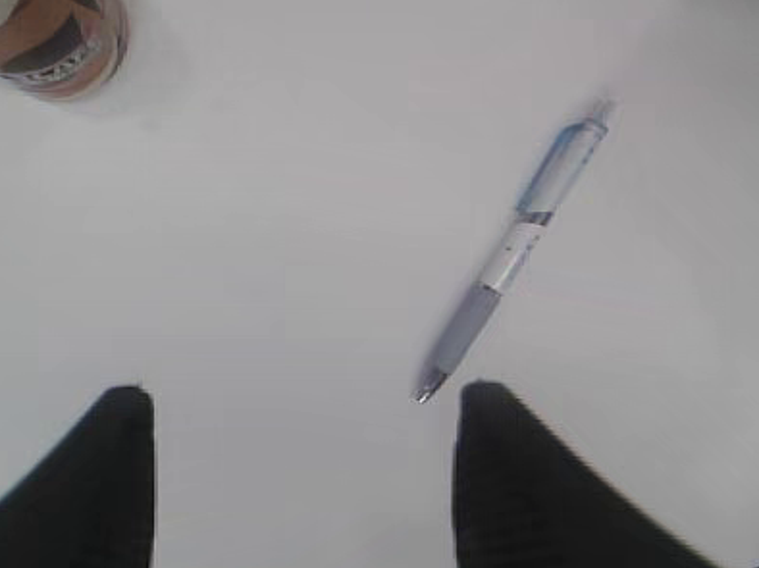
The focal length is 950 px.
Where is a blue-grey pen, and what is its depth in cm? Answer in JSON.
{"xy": [582, 137], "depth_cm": 39.7}
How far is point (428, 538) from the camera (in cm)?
39.9
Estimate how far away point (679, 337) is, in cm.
40.1
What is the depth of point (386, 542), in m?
0.399
